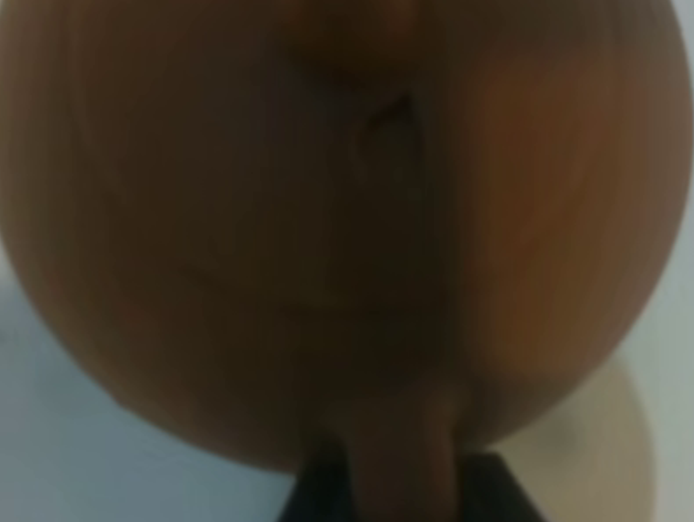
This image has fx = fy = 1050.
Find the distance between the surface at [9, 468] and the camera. around 0.207 metres
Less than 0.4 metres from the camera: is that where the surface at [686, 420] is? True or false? true
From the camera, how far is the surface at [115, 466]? around 0.218 metres
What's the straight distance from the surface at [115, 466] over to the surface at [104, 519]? around 0.011 metres
